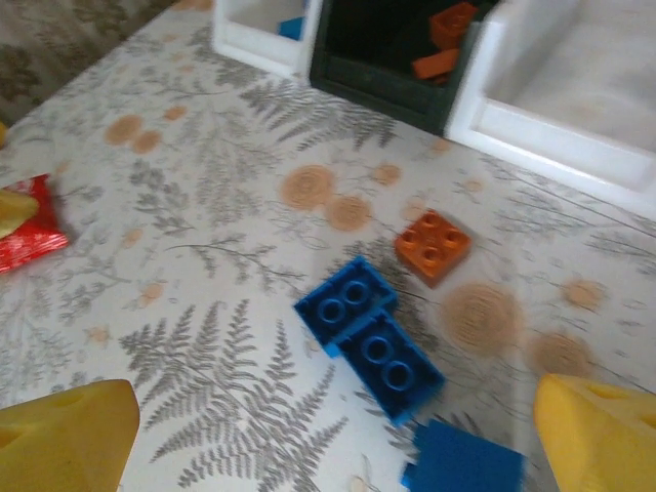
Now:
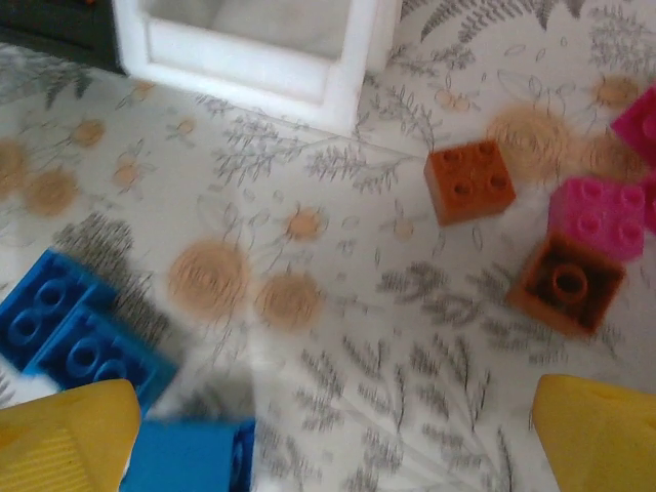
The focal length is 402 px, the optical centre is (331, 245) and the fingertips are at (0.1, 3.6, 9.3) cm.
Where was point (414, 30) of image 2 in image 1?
out of view
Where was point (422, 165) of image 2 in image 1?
out of view
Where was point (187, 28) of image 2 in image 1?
[519, 110]
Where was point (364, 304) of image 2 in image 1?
[642, 388]
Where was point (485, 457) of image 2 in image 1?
out of view
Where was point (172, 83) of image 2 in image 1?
[479, 148]
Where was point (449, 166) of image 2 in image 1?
out of view
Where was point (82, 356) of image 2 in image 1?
[375, 348]
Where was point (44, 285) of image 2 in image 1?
[351, 283]
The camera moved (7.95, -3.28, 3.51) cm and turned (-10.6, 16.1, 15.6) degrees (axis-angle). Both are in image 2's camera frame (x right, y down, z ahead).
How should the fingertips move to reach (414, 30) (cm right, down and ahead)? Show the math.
Match in image 1: out of view, so can't triangulate
Estimated depth ≈ 22.7 cm
Right of the camera ≈ 4.8 cm
Down from the camera ≈ -12.3 cm
From the fingertips = (right, down, depth) - fingertips = (4.8, -12.3, 22.7) - (0.1, 3.6, 9.3) = (4.7, -15.9, 13.4) cm
Between the fingers? no
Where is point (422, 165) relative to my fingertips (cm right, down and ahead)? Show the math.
Match in image 1: out of view, so can't triangulate
Estimated depth ≈ 20.3 cm
Right of the camera = (x - centre x) × depth / focal length = (422 - 331) × 20.3 / 402 = 4.6 cm
Down from the camera = (y - centre y) × depth / focal length = (165 - 245) × 20.3 / 402 = -4.0 cm
From the fingertips = (right, down, depth) - fingertips = (4.6, -4.0, 20.3) - (0.1, 3.6, 9.3) = (4.5, -7.6, 11.0) cm
Between the fingers? no
